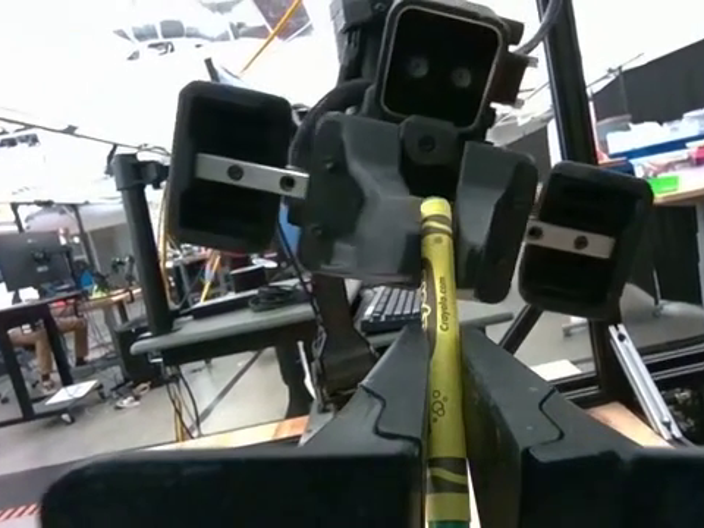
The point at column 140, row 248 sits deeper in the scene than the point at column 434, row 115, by 0.859 m.
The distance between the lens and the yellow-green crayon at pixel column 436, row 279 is 0.103 m.
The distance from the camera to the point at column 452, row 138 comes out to 0.190 m.
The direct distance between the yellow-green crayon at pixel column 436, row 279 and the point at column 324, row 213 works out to 0.076 m.
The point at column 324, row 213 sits 0.170 m from the camera.
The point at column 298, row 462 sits 0.035 m from the camera.
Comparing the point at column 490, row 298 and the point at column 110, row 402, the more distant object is the point at column 110, row 402.
